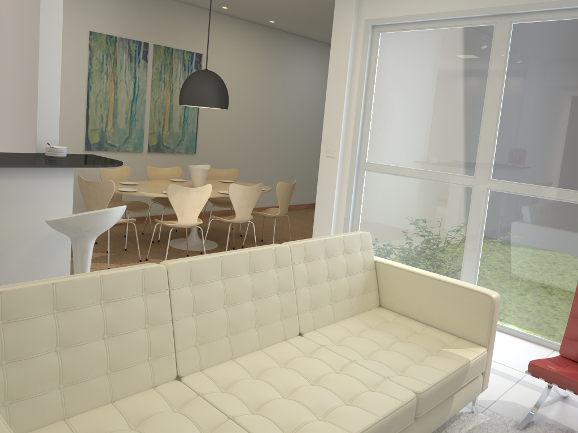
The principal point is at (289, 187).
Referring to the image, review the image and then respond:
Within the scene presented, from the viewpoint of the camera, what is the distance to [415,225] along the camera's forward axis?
480 centimetres

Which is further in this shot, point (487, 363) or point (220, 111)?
point (220, 111)

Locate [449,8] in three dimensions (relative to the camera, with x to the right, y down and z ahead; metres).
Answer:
(1.43, -1.59, 4.44)

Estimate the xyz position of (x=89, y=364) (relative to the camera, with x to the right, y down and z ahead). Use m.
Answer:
(-0.76, 0.67, 1.89)

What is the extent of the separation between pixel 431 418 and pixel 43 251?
8.16 ft

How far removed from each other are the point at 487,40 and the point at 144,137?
4.67 meters

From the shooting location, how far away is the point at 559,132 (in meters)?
3.91

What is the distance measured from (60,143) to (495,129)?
5.00m

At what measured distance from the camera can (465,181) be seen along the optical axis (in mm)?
4435

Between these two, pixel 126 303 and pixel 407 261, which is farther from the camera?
pixel 407 261

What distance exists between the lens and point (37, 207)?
312cm

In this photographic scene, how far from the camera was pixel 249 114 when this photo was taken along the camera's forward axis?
838 cm

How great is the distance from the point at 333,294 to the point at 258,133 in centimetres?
588

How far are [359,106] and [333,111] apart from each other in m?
0.28

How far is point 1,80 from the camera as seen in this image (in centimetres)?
415

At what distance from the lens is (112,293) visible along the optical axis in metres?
2.00

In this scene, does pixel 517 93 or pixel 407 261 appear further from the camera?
pixel 407 261

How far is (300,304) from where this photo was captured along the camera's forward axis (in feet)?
9.02

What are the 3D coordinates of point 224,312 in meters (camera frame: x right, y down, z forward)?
(-0.31, 0.60, 2.39)

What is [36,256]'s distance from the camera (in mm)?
3162

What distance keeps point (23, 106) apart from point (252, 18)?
4.75 m

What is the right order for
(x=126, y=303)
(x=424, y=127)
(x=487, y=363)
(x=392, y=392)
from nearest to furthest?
1. (x=126, y=303)
2. (x=392, y=392)
3. (x=487, y=363)
4. (x=424, y=127)

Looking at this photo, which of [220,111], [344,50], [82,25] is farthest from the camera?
[220,111]
